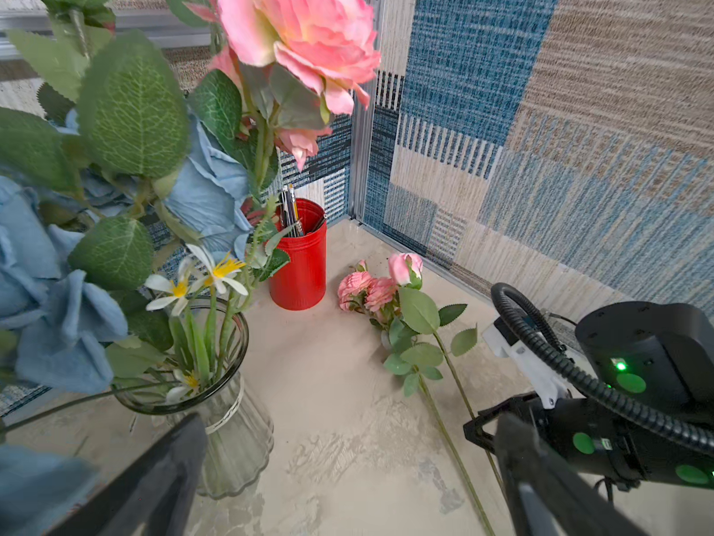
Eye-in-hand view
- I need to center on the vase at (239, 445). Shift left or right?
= left
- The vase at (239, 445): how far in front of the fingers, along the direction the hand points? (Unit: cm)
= 12.7
